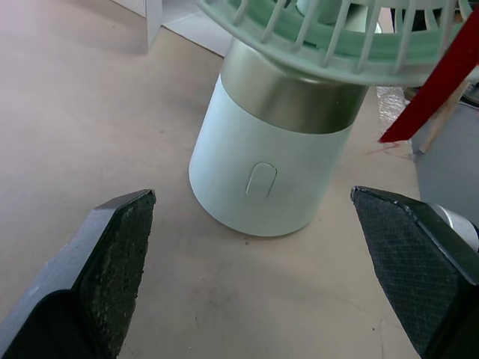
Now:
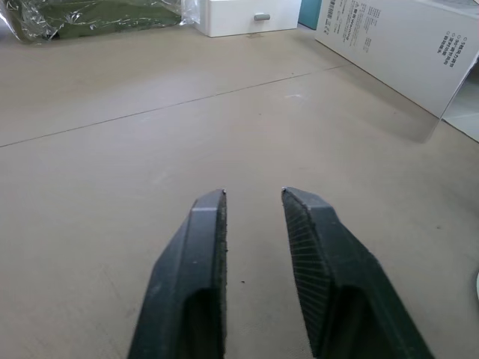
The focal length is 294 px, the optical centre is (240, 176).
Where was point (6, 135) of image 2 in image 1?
out of view
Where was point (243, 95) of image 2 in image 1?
hidden
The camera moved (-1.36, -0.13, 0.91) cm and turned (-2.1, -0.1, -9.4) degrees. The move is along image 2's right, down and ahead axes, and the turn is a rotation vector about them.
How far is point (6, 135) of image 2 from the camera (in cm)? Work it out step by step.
Same point in image 1: out of view, so can't triangulate
Depth by eye ~ 20.0 cm
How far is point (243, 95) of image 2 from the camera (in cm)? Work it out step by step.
Same point in image 1: hidden, so can't triangulate
Depth by eye ~ 27.2 cm
